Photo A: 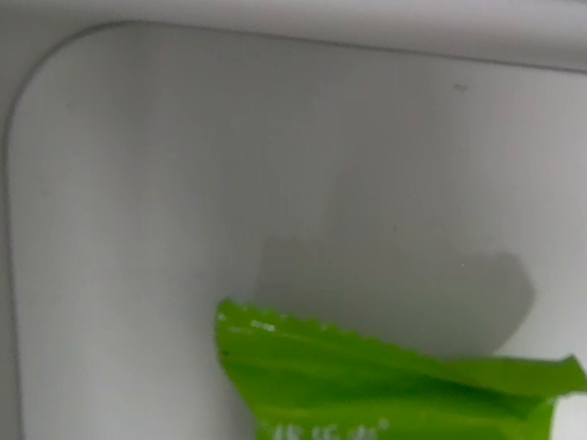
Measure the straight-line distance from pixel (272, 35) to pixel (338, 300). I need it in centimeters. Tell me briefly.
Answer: Straight line: 3.8 cm.
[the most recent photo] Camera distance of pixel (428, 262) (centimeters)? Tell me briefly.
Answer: The depth is 8.0 cm.
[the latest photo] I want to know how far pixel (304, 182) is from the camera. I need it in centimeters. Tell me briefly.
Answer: Somewhere near 8.0 cm.
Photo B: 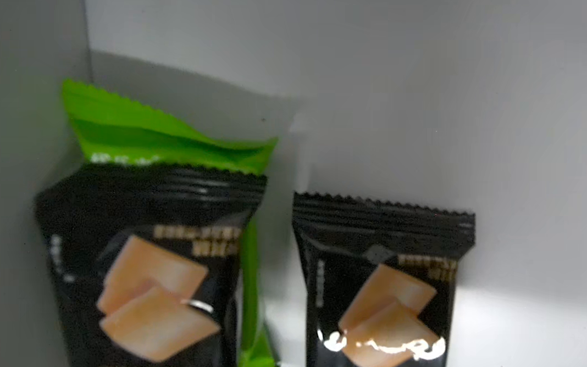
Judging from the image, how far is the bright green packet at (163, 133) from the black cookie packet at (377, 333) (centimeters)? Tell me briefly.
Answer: Around 7.8 cm, point to point.
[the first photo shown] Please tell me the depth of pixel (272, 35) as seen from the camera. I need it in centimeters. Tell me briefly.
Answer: It's 8.0 cm away.
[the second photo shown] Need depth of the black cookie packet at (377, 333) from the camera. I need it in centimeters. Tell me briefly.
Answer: Roughly 10.4 cm.
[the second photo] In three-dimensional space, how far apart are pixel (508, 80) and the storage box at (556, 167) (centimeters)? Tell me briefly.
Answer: Best guess: 2.9 cm.
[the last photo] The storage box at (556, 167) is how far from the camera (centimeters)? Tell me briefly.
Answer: It's about 9.5 cm away.
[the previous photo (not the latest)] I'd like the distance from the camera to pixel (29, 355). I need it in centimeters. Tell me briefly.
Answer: It's roughly 9.4 cm from the lens.
